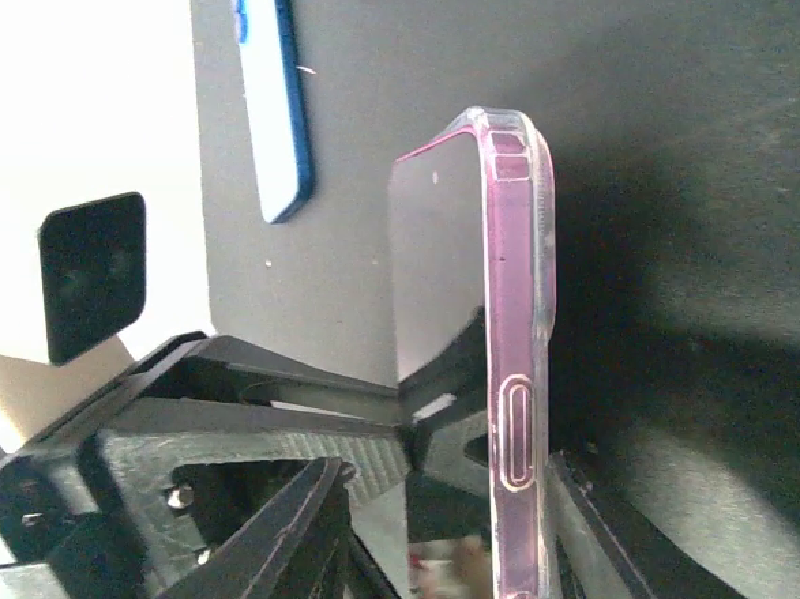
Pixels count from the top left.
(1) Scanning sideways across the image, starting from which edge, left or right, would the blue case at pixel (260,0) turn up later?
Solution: right
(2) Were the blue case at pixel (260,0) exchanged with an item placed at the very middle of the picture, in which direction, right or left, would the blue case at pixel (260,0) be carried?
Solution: right
